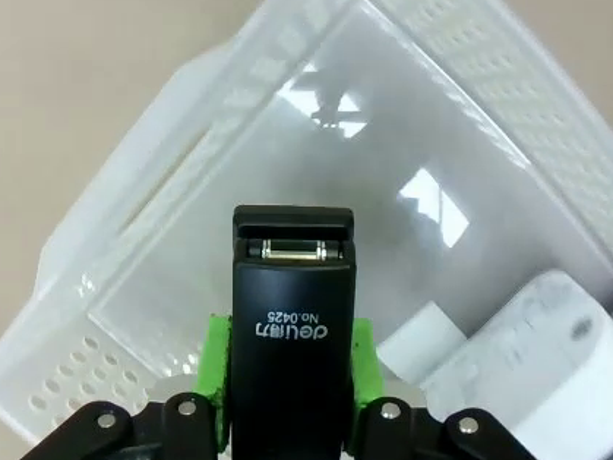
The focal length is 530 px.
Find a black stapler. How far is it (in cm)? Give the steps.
Pixel: (290, 339)
Endpoints: (228, 361), (351, 366)
Apparent size = √((351 − 228)² + (366 − 361)²) = 123 px
Physical size ≈ 2.8 cm
Depth = focal length × physical size ÷ apparent size = 530 × 2.8 ÷ 123 = 12.1 cm
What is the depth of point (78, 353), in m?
0.22
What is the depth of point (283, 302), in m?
0.11
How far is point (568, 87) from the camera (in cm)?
19.5
